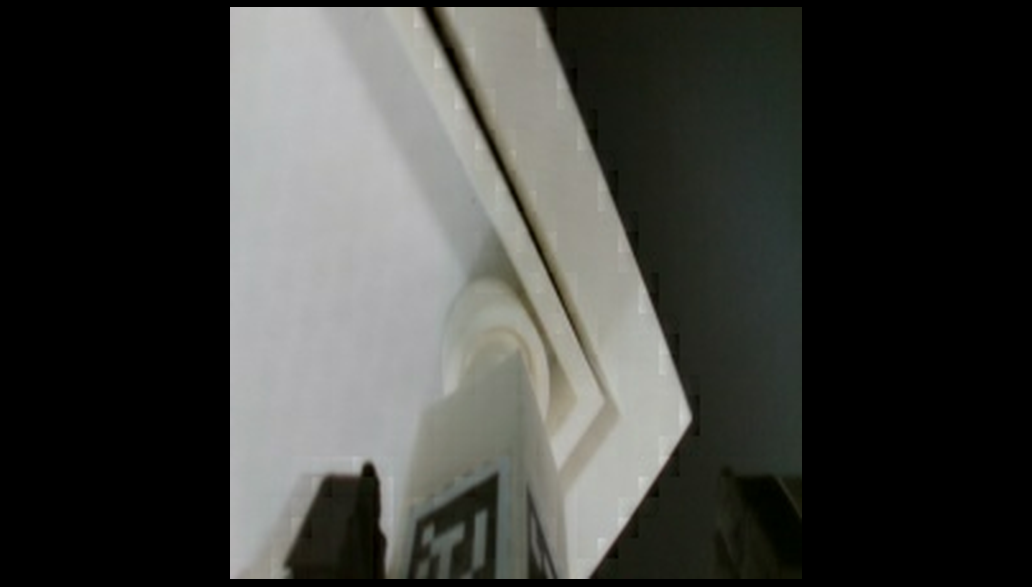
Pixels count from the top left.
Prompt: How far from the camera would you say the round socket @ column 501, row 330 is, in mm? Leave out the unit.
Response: 125

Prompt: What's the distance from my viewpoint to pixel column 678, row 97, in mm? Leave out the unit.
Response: 152

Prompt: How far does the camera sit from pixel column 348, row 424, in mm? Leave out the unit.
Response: 141

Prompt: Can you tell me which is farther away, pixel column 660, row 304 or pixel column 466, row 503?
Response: pixel column 660, row 304

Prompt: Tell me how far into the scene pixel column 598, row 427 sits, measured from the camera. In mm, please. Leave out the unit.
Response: 132

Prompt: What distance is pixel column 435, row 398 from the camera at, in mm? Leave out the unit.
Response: 146

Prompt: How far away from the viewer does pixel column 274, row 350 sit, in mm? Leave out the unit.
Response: 133

